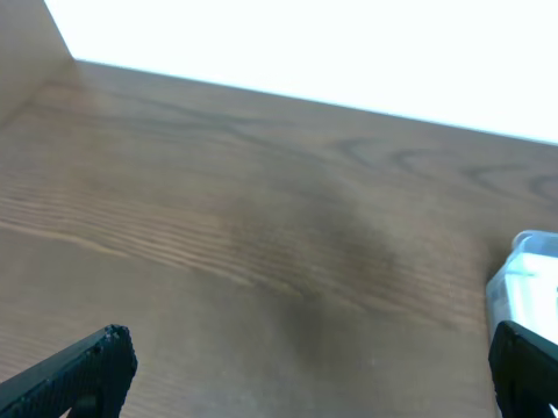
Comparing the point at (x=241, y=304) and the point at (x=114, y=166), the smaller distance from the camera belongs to the point at (x=241, y=304).
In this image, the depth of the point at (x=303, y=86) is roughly 63.6 centimeters.
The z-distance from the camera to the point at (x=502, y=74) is 52.2 centimeters.
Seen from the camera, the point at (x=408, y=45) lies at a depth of 52.9 centimeters.
